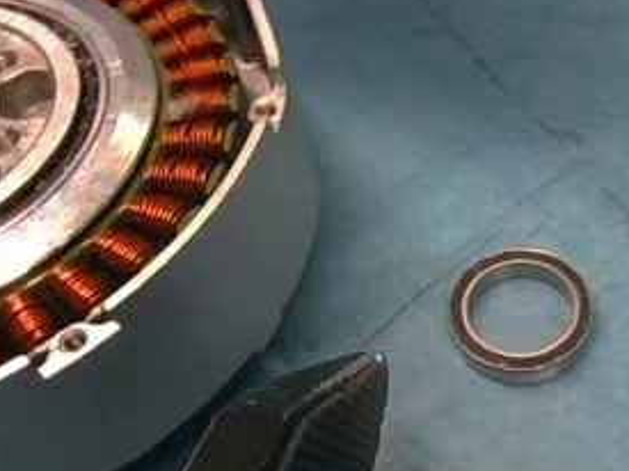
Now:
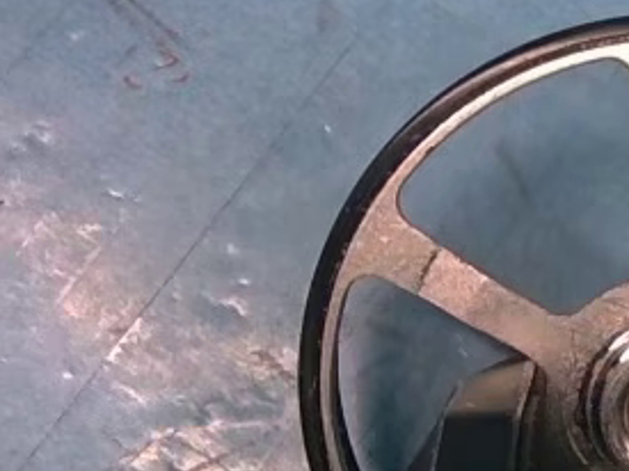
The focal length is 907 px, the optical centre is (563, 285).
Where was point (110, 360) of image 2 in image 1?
out of view
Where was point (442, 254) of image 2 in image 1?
out of view
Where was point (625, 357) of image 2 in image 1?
out of view
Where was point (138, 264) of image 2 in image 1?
out of view
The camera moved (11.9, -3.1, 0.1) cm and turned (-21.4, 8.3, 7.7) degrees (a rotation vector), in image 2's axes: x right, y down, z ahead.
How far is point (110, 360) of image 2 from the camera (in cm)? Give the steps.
In image 1: out of view, so can't triangulate
Depth ≈ 12.9 cm
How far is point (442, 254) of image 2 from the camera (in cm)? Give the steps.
In image 1: out of view, so can't triangulate
Depth ≈ 9.5 cm
